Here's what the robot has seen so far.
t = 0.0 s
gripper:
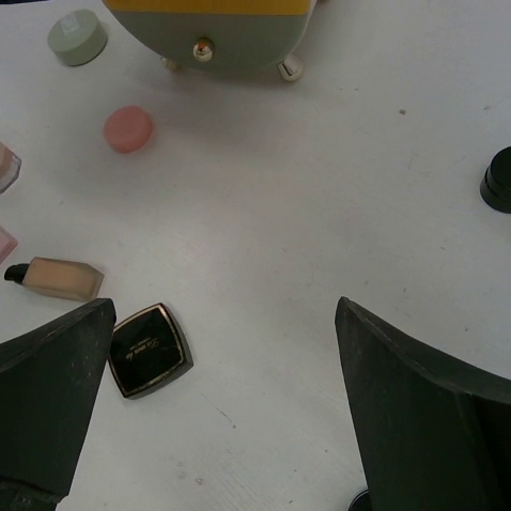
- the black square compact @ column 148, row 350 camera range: 35.5 centimeters
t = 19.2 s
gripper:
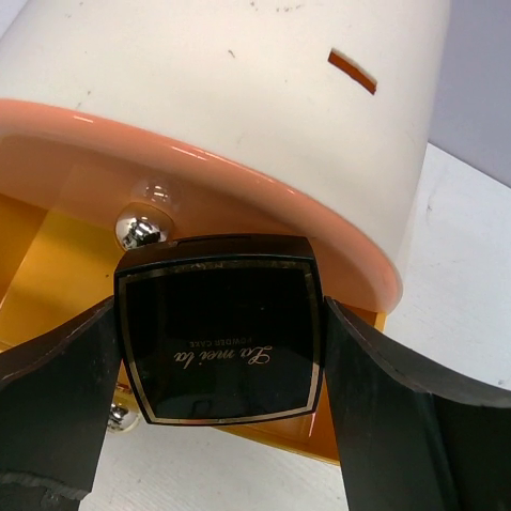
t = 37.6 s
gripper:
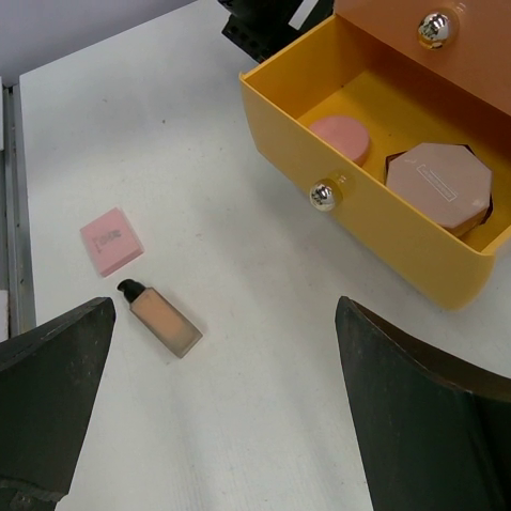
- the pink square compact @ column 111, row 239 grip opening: 5.8 centimeters
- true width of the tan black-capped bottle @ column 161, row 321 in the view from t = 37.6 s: 3.1 centimeters
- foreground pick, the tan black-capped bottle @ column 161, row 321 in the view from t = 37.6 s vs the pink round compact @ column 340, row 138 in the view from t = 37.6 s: The pink round compact
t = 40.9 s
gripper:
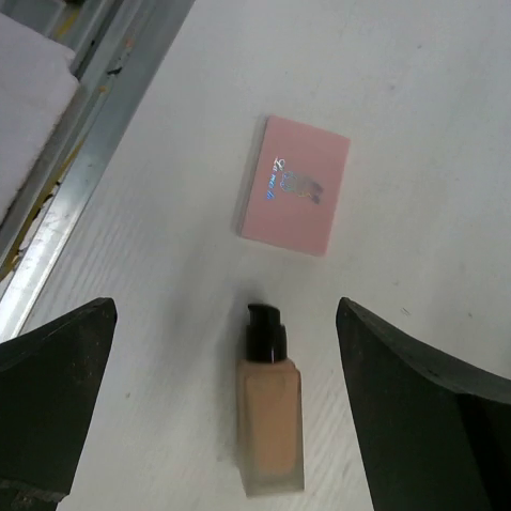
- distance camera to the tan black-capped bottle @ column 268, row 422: 21.8 centimeters
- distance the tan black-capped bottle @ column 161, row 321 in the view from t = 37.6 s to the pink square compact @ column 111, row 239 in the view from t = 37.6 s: 14.2 centimeters
